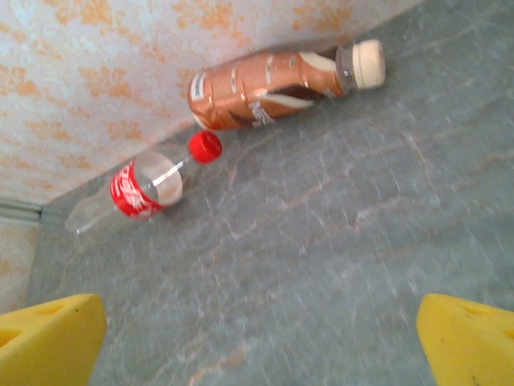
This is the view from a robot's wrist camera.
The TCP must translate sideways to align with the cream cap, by 76 millimeters right.
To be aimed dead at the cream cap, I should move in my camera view up.
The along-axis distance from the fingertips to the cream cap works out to 166 millimeters.
